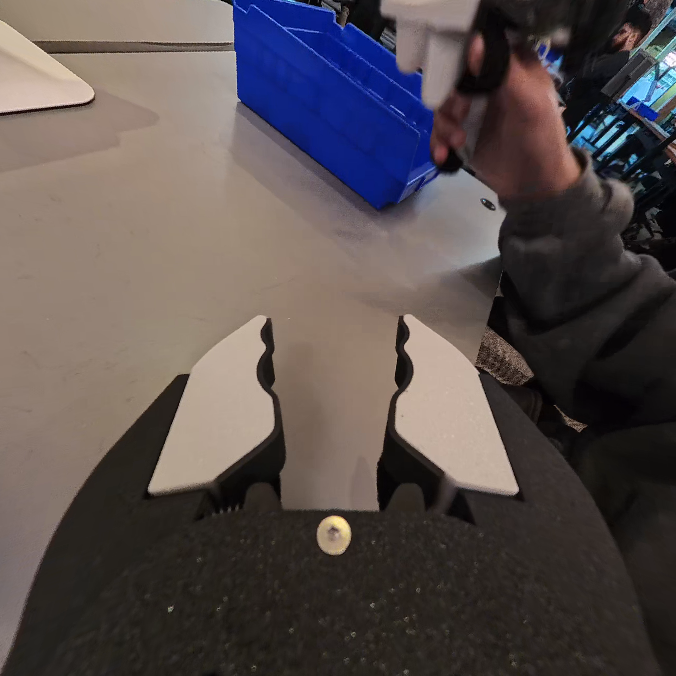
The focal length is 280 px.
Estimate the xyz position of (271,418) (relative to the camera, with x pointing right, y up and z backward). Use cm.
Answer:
(-1.8, -2.1, -7.5)

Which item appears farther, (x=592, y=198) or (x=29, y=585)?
(x=592, y=198)

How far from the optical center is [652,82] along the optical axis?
12.751 ft

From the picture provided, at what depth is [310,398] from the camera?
0.708 feet

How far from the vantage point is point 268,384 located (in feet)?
0.346

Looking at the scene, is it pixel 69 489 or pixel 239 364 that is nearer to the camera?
pixel 239 364

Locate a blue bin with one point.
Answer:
(329, 110)

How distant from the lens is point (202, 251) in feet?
0.821

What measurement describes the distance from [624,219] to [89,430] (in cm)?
43.6

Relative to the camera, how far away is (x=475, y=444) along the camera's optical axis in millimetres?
69

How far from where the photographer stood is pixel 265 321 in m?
0.117

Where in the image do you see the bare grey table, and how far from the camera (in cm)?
(146,237), 23.7 cm

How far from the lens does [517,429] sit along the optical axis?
0.238ft

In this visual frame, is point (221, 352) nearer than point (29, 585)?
Yes

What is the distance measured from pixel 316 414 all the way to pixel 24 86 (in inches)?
16.33

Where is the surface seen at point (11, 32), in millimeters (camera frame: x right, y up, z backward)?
(-347, 325, -302)

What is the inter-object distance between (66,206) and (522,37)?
35.9cm

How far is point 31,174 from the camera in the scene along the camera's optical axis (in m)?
0.230

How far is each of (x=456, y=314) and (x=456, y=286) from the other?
4.9cm
